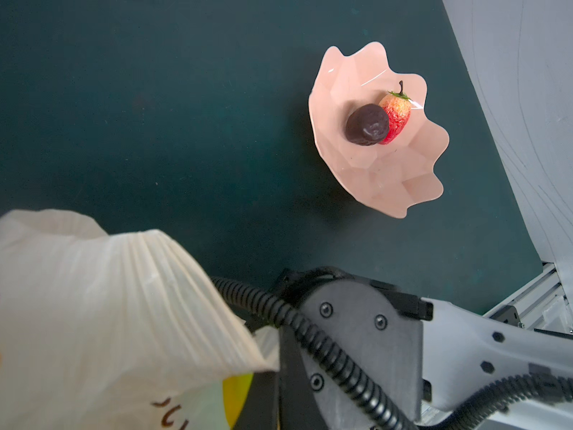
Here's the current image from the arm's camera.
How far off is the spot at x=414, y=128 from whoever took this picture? 396 millimetres
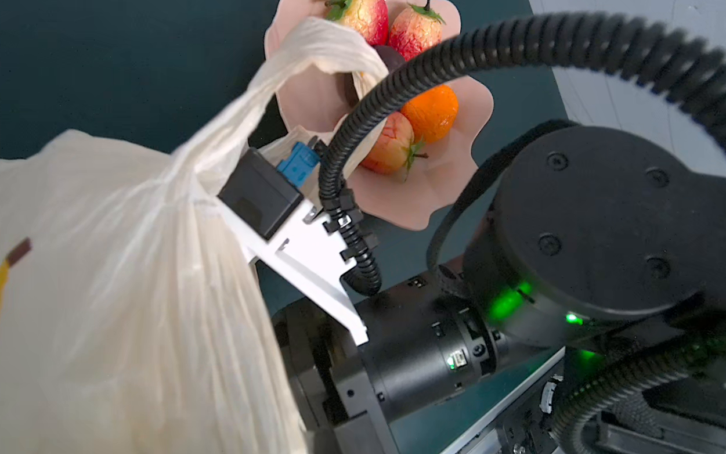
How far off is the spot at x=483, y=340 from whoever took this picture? 186 millimetres
